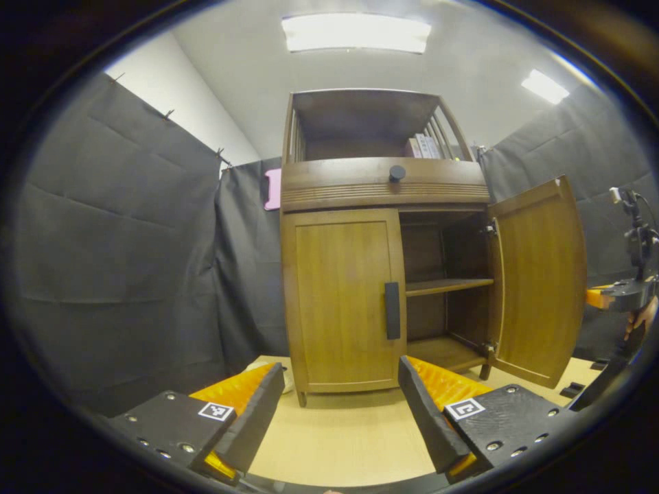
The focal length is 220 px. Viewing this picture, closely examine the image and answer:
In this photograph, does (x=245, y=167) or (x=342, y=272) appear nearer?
(x=342, y=272)

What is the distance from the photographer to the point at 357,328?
16.94 inches

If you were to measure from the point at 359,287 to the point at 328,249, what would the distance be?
110 millimetres

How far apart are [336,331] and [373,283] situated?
5.46 inches

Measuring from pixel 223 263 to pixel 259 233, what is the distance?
0.969 feet

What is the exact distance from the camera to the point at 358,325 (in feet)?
1.414

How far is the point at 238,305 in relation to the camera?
1.154 m

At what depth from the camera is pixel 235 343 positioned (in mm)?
1109

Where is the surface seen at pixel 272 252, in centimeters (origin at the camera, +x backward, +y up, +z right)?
(-122.0, -3.7, -32.3)

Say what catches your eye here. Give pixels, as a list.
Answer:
- round black knob (397, 172)
- shoe cabinet (375, 192)

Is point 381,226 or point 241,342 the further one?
point 241,342

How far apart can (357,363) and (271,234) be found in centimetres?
98.4

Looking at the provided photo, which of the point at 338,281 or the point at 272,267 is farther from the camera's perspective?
the point at 272,267

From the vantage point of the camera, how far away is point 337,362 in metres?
0.419

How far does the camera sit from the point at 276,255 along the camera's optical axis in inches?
47.94

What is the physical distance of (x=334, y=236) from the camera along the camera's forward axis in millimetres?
454

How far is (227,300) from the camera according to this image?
45.44 inches

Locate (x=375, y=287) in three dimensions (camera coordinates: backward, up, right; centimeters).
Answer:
(-44.2, -9.5, 9.6)
